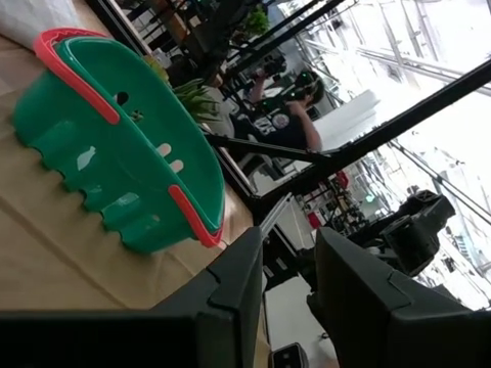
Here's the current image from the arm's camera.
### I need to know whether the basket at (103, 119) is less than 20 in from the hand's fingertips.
yes

